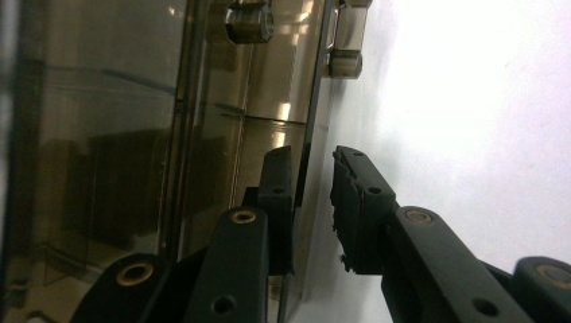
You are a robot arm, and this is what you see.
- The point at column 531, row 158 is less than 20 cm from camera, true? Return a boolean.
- true
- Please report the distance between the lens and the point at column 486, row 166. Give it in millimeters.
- approximately 105 mm
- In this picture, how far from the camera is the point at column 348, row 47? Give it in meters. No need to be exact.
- approximately 0.10 m
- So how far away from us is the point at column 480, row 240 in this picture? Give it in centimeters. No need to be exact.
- approximately 11 cm
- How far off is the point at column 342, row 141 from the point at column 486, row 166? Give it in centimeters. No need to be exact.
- approximately 5 cm
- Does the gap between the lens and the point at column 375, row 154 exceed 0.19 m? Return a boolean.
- false
